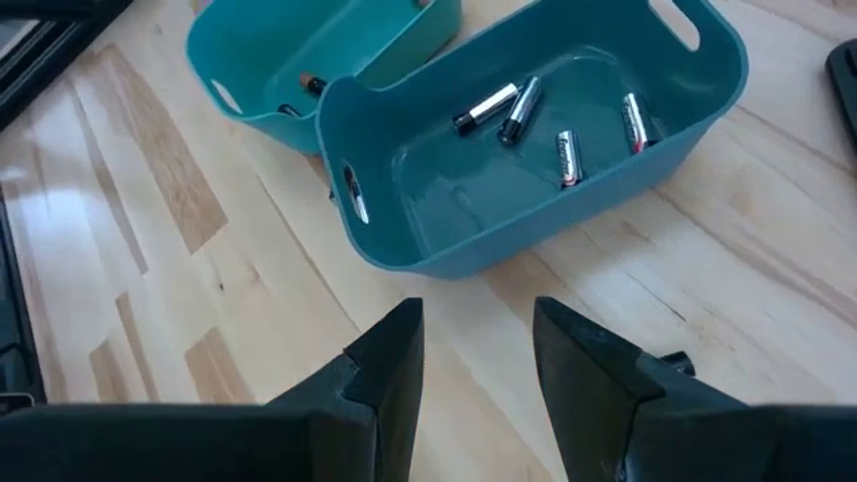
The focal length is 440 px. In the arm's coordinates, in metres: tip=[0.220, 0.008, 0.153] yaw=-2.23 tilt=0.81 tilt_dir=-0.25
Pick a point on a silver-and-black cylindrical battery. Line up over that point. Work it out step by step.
Silver-and-black cylindrical battery: pixel (465, 121)
Going straight down, the gripper lands at: (558, 371)
Offset right in the picture ~ -0.045 m
Offset up in the picture ~ 0.168 m
Picture right, in the arm's axes = (cos(yaw), sin(yaw)) = (cos(-2.23), sin(-2.23)) = (-0.612, -0.790)
Picture up, in the arm's axes = (-sin(yaw), cos(yaw)) = (0.790, -0.612)
Move = offset right * picture right + offset up * picture up = -0.045 * (-0.612, -0.790) + 0.168 * (0.790, -0.612) = (0.160, -0.067) m
New position = tip + move = (0.220, 0.008) + (0.160, -0.067) = (0.380, -0.059) m
Distance to move = sqrt(0.160**2 + (-0.067)**2) = 0.173 m
Lined up before the move (within 0.02 m)? 0.173 >= 0.02, so no
